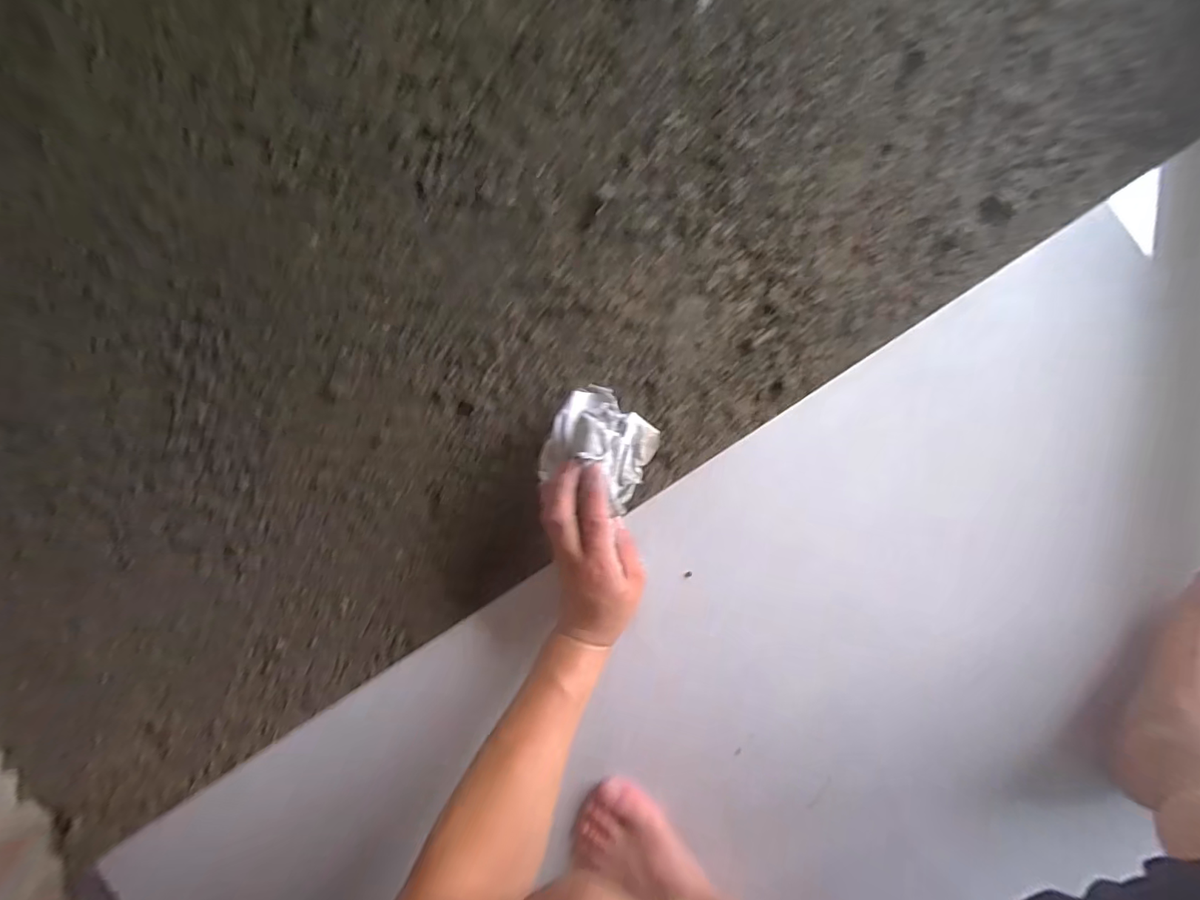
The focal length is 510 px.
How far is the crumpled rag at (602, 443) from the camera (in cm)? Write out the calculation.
Edges: (587, 386), (546, 482)
True span: about 9.1 cm
Span in pixels = sqrt((587 - 546)^2 + (482 - 386)^2) = 104 px
Distance from the camera = focal length * true span / span in pixels = 510 * 9.1 / 104 = 44.6 cm
